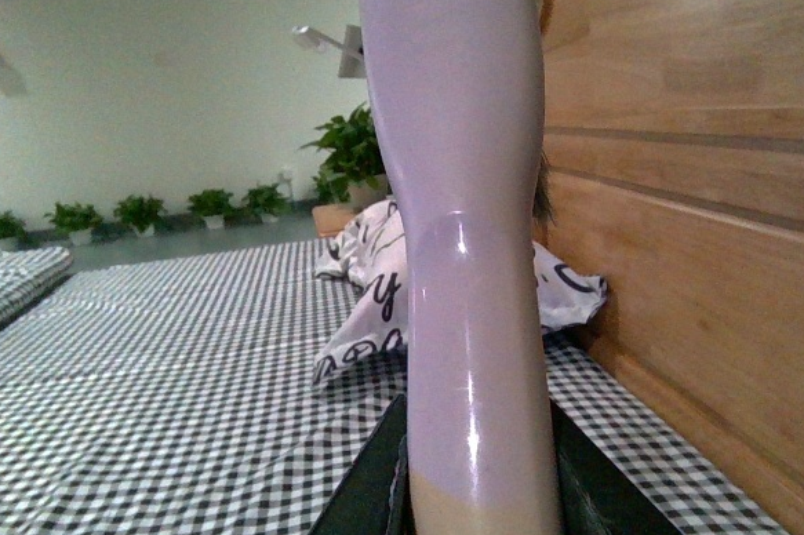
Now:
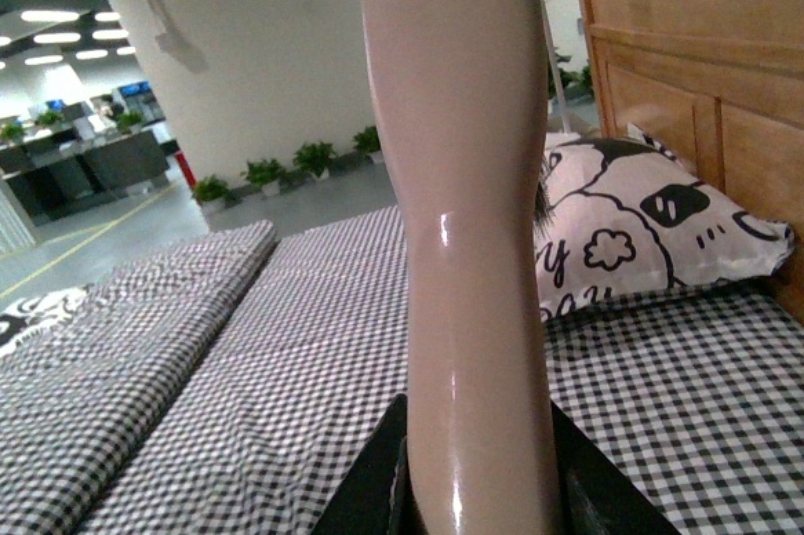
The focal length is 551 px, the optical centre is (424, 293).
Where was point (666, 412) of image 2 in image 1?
hidden
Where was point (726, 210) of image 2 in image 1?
[549, 261]
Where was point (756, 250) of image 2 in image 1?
[574, 300]
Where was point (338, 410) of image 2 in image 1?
[104, 447]
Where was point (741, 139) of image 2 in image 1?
[563, 201]
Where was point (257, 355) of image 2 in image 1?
[8, 385]
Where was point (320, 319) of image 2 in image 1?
[107, 351]
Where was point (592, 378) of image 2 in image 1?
hidden
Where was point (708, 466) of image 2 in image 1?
hidden
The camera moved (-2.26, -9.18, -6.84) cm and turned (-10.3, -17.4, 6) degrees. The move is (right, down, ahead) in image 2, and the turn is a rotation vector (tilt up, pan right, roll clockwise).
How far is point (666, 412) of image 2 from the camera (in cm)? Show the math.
Same point in image 1: hidden, so can't triangulate
Depth by eye ≈ 62.0 cm
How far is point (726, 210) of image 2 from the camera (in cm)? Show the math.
Same point in image 1: (549, 261)
Lens distortion: small
With the camera's turn undone = (549, 261) rotated by (10.3, 17.4, -6) degrees = (741, 123)
Disparity in y = 123 - 210 = -87 px
Pixels from centre = 123 - 293 = -170 px
Depth = (focal length * move down - pixels from centre * move ahead) / disparity = (551 * (-9.18) - (-170) * (-6.84)) / (-87) = (-5058.18 - 1162.8) / (-87) = -6220.98 / (-87) = 71.5 cm
